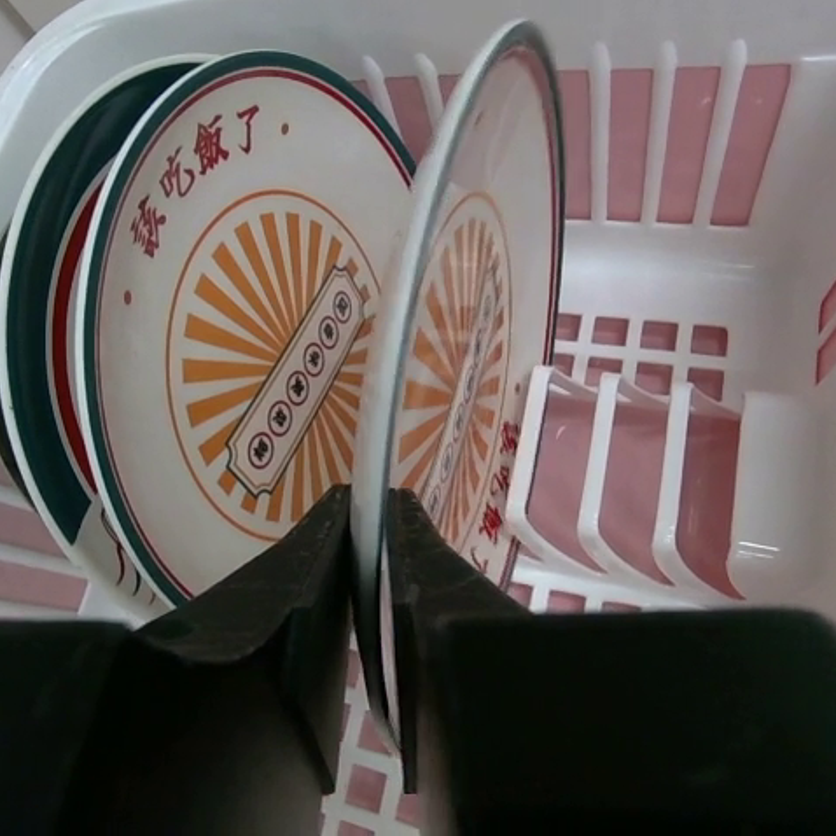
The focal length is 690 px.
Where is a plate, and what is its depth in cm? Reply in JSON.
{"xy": [254, 202], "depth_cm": 20.0}
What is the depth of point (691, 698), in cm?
3.1
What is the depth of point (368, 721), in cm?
25.8
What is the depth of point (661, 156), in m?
0.248
